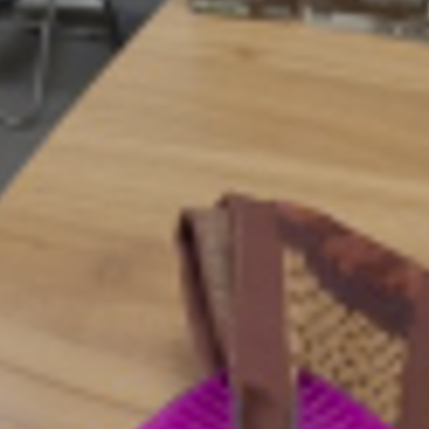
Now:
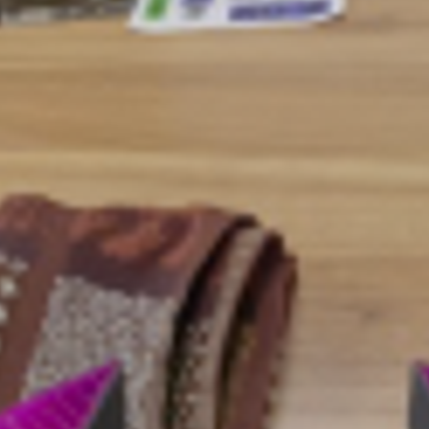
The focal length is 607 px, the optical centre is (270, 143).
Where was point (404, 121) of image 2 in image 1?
out of view
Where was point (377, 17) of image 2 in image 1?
out of view
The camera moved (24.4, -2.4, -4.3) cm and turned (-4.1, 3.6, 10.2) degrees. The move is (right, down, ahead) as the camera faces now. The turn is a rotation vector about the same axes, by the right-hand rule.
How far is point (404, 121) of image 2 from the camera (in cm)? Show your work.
Same point in image 1: out of view, so can't triangulate
Estimated depth ≈ 41.4 cm
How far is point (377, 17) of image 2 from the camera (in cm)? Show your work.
Same point in image 1: out of view, so can't triangulate
Estimated depth ≈ 51.3 cm
